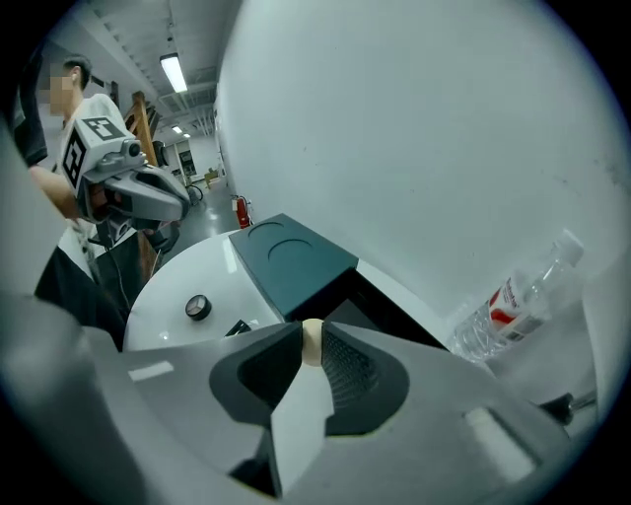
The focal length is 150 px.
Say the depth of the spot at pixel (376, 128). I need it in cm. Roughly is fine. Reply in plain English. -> Measured from the camera, the spot at pixel (376, 128) is 19 cm away.
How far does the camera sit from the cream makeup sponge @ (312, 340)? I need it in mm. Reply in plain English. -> From the lens, the cream makeup sponge @ (312, 340) is about 108 mm away.
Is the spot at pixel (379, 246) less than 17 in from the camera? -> Yes.
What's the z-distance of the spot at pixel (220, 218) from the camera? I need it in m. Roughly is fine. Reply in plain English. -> In this image, the depth of the spot at pixel (220, 218) is roughly 2.29 m.
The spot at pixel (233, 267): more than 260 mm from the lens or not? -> Yes.
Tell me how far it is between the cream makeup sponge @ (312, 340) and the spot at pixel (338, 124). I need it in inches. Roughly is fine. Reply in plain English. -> Straight-line distance, the cream makeup sponge @ (312, 340) to the spot at pixel (338, 124): 14 in.
